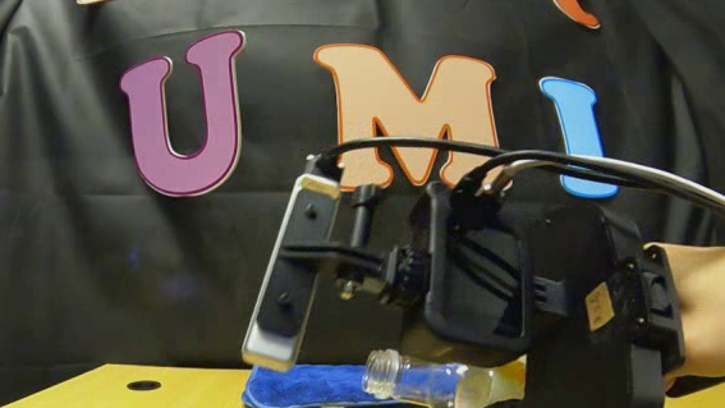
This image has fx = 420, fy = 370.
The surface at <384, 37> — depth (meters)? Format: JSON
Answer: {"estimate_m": 0.738}
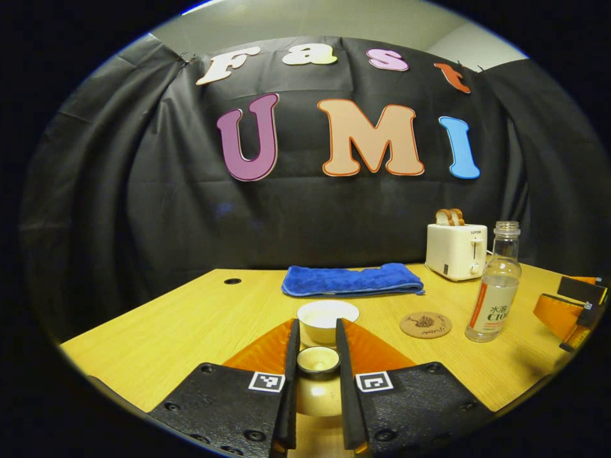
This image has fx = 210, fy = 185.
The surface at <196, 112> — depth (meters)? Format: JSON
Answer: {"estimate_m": 0.600}
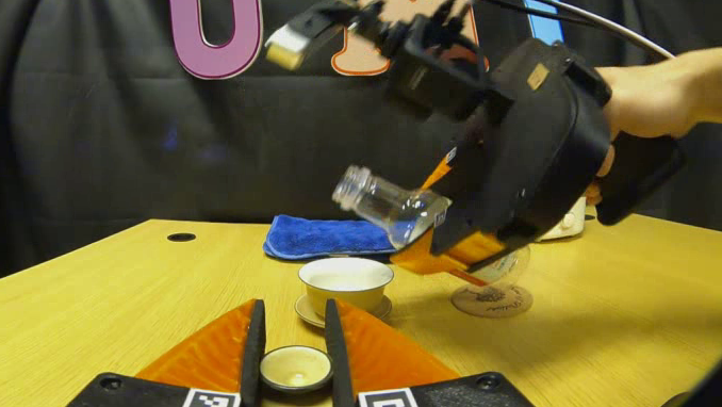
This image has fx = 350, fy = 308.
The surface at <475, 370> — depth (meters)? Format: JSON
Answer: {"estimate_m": 0.226}
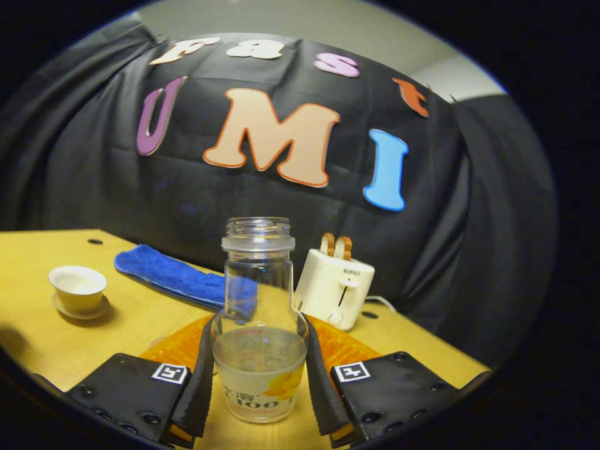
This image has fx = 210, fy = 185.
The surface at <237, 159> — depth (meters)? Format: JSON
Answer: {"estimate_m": 0.522}
